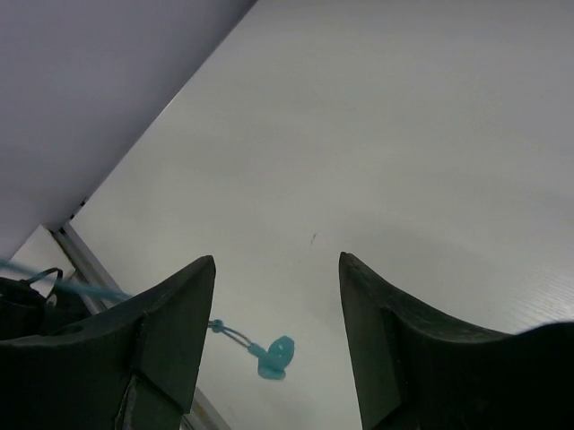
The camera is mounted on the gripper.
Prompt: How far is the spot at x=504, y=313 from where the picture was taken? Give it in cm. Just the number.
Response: 25.8

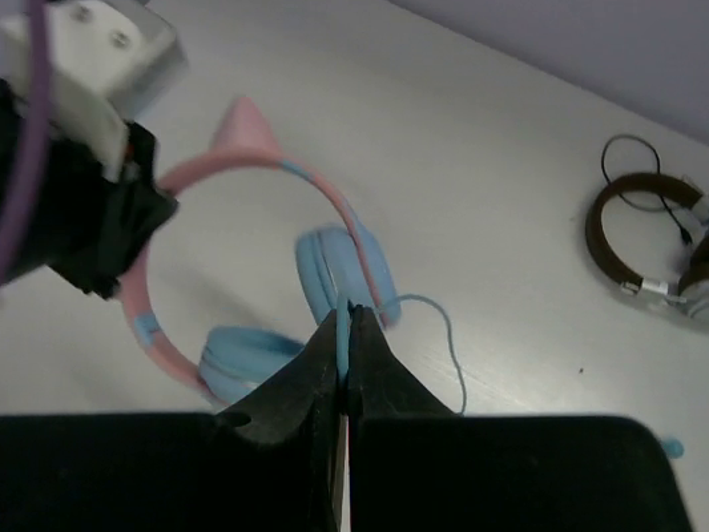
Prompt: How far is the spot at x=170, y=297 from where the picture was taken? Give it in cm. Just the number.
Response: 56.4

